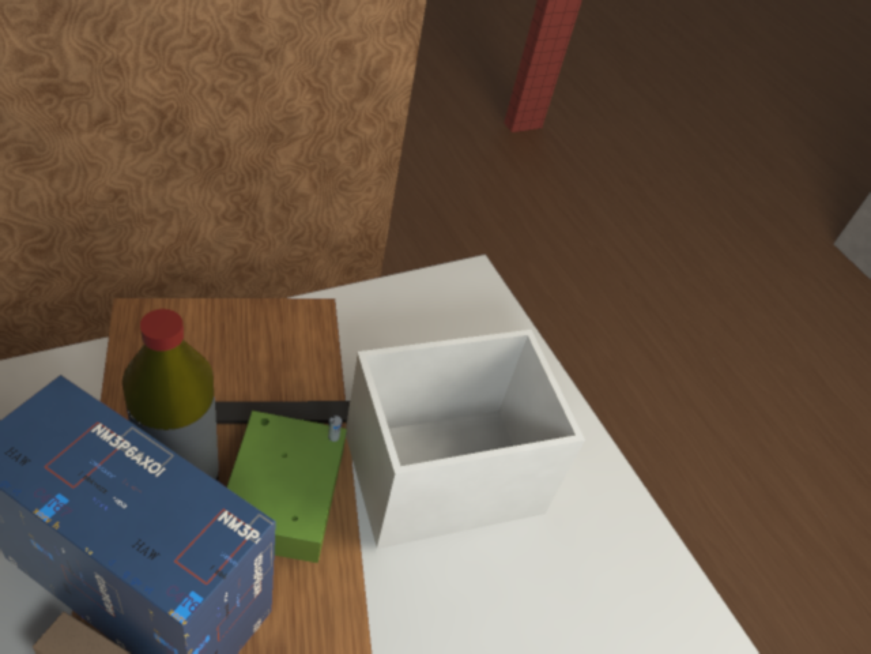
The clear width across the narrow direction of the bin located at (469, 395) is 12 centimetres.
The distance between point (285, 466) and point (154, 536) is 20 centimetres.
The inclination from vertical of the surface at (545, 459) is 0°.
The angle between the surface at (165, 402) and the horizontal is 63°.
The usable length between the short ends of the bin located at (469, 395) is 16 centimetres.
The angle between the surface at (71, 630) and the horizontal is 0°.
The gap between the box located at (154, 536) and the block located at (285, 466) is 2 centimetres.
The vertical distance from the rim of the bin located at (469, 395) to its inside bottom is 12 centimetres.
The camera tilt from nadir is 43°.
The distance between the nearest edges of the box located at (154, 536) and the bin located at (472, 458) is 11 centimetres.
